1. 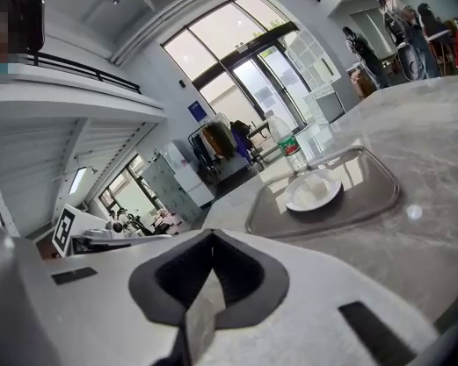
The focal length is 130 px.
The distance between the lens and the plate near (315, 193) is 0.31 m.
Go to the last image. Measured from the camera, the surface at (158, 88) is 2.60 m away.
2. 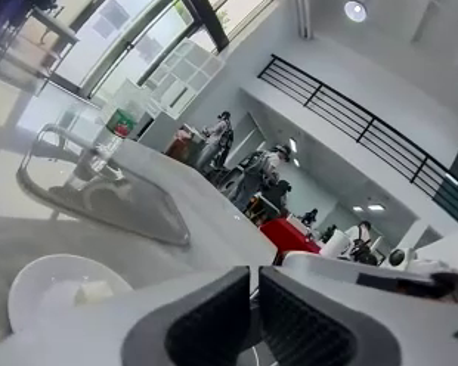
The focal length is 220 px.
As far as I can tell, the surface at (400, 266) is 0.17 m from the camera.
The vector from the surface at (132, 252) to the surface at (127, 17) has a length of 3.79 m.
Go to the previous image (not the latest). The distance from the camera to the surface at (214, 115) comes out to 2.86 m.
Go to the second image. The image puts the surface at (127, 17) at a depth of 2.71 m.
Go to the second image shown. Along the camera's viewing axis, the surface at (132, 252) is 0.35 m out.
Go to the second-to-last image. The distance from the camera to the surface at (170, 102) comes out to 2.73 m.
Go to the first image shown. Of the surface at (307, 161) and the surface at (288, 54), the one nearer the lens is the surface at (307, 161).
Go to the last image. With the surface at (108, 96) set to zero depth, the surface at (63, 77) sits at -0.74 m.
